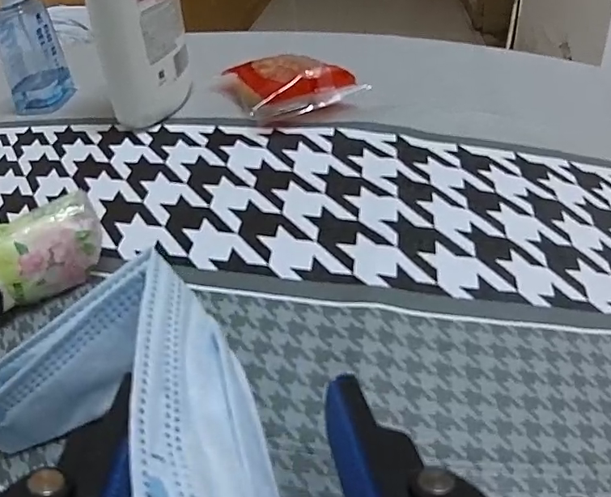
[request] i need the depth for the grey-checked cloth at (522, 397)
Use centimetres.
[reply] 16.3 cm
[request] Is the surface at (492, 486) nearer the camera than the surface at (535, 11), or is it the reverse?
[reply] the surface at (492, 486)
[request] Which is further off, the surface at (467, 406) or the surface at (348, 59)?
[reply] the surface at (348, 59)
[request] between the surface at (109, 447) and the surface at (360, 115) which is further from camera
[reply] the surface at (360, 115)
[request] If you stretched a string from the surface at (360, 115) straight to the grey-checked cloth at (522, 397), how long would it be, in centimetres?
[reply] 19.7 cm
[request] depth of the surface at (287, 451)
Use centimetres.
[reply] 15.2 cm
